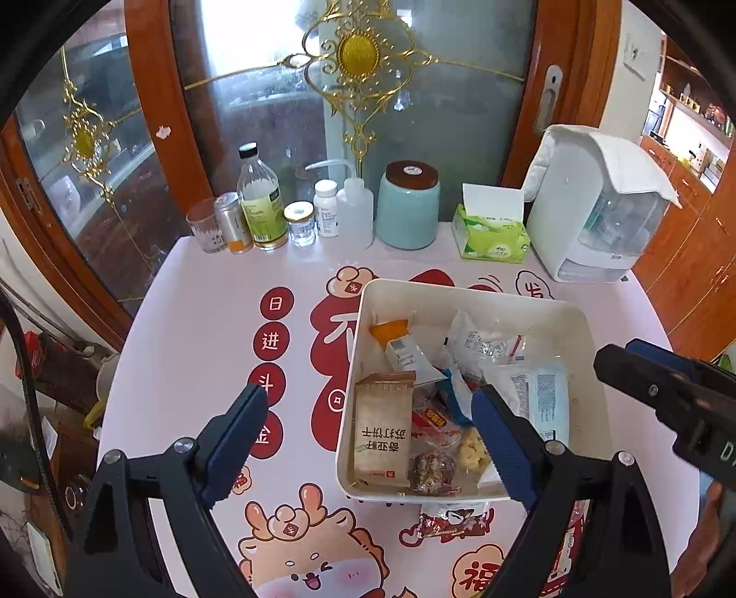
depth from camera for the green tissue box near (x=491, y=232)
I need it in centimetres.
around 44 cm
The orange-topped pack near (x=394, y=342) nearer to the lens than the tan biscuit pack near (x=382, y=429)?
no
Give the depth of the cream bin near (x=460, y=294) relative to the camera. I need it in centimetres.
around 33 cm
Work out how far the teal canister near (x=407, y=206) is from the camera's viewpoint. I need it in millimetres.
around 417 mm
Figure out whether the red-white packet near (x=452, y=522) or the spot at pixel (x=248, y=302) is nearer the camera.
the red-white packet near (x=452, y=522)
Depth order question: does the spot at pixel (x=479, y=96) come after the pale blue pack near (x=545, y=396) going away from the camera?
yes
